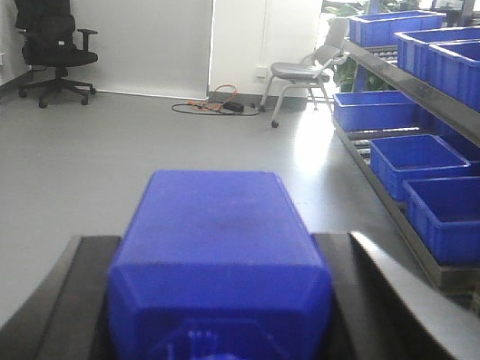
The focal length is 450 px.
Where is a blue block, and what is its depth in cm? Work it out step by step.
Location: (219, 272)
Edge pixels: (109, 272), (328, 272)
Span in pixels = 328 - 109 = 219 px
Physical span ≈ 3.8 cm
Distance = focal length * physical span / span in pixels = 450 * 3.8 / 219 = 7.8 cm
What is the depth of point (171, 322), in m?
0.072
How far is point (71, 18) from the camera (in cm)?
374.2
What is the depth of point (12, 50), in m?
3.729
